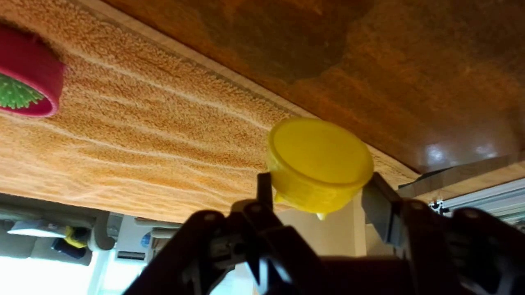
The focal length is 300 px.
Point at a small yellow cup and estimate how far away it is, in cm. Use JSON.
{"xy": [321, 156], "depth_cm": 15.5}
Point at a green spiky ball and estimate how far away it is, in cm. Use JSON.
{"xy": [16, 93], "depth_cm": 18.7}
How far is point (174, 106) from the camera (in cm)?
24.2
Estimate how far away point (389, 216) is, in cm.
13.2
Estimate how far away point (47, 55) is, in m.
0.192
